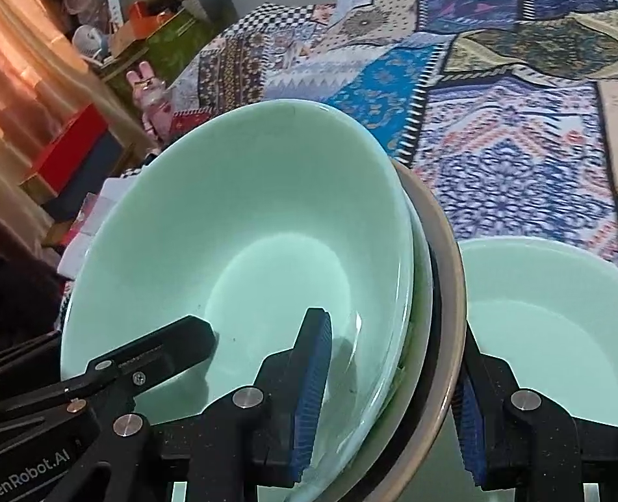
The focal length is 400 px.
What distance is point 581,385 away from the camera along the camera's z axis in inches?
5.78

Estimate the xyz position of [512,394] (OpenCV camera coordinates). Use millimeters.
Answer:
(42, 32, 75)

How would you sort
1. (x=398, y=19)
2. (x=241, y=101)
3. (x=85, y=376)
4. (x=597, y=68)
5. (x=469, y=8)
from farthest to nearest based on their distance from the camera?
(x=241, y=101), (x=398, y=19), (x=469, y=8), (x=597, y=68), (x=85, y=376)

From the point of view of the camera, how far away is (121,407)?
11.5 cm

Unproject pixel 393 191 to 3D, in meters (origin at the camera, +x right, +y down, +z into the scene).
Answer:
(0.021, -0.015, 0.098)

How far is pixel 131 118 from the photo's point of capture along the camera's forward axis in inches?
62.61

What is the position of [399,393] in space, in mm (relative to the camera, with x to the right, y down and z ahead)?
(19, 31, 83)

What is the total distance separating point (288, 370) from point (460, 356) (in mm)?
40

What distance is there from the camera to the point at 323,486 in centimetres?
7.7

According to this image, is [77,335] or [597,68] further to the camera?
[597,68]

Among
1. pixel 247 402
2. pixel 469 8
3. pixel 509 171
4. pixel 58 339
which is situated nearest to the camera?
pixel 247 402

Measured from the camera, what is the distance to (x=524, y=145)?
0.861ft

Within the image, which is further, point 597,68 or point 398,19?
point 398,19

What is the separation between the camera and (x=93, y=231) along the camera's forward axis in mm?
777

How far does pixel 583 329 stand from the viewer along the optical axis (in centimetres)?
15.7

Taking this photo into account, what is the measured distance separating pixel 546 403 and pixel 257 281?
118 mm

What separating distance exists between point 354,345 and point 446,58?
15.07 inches

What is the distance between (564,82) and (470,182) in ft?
0.542

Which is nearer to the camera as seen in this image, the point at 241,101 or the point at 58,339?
the point at 58,339

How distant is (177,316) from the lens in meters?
0.172

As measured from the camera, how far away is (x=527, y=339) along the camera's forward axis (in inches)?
6.86

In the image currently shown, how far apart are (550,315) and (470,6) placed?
19.61 inches

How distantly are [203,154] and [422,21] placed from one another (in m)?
0.587
